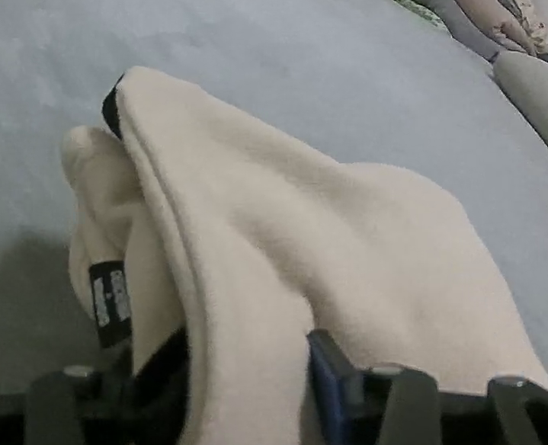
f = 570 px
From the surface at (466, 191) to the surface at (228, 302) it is 53.4cm.
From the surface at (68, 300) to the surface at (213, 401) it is 12.3cm.
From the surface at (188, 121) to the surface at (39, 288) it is 9.3cm.
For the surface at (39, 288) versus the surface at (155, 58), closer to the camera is the surface at (39, 288).
